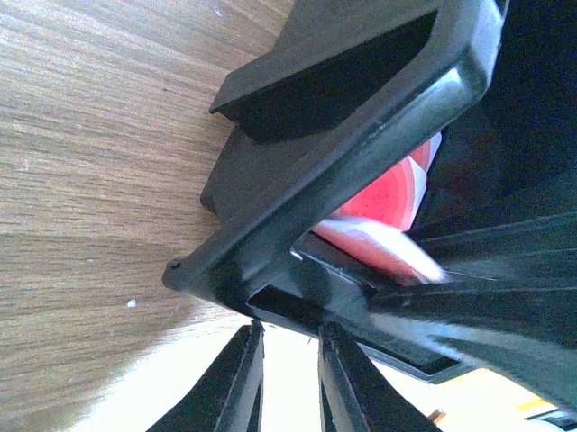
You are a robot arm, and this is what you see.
What's the depth to the surface at (x=269, y=194)? Roughly is fine. Don't use digits.

Six centimetres

From where this photo was taken, how far away is the surface at (x=128, y=139)? Roughly is fine. Don't use digits.

Nine centimetres

Along the viewing direction, how far away is the surface at (x=456, y=229)? Roughly is fine. Don't use digits.

Eight centimetres

What's the distance to the surface at (x=494, y=248) from the camera position? Roughly is fine. Don't use digits.

Eight centimetres

Distance of the surface at (x=32, y=365) relative to the surface at (x=456, y=229)? Roughly is fine. Don't use digits.

Ten centimetres

Between the surface at (x=517, y=378) and the surface at (x=212, y=292), how far is it? Roughly is fine. Don't use digits.

Seven centimetres

Measure the surface at (x=269, y=194) to the surface at (x=128, y=139), straight line. Roughly is fine. Don't use digits.

Five centimetres

